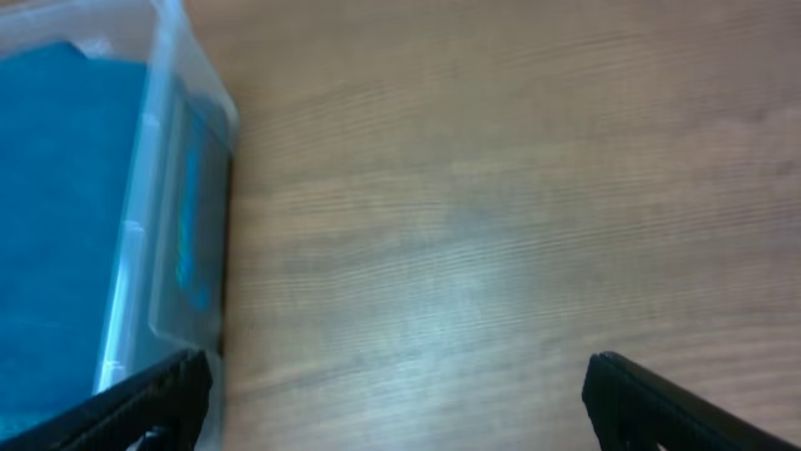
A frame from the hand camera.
How far to the left or right of where the gripper is pointing is the blue cloth near x=70, y=94? Use a full sentence. The left-right offset of the blue cloth near x=70, y=94 with respect to the end effector is 25.2 cm to the left.
How far is the blue cloth near x=70, y=94 in front of your fingers, counting only the gripper's forward direction? Use a full sentence. The approach depth from the fingertips to the blue cloth near x=70, y=94 is about 24.8 cm.
How big a vertical shift, in the end effector's frame, aims the gripper at the blue cloth near x=70, y=94? Use a full sentence. The up/down offset of the blue cloth near x=70, y=94 from the tool axis, in the gripper frame, is 3.3 cm up.
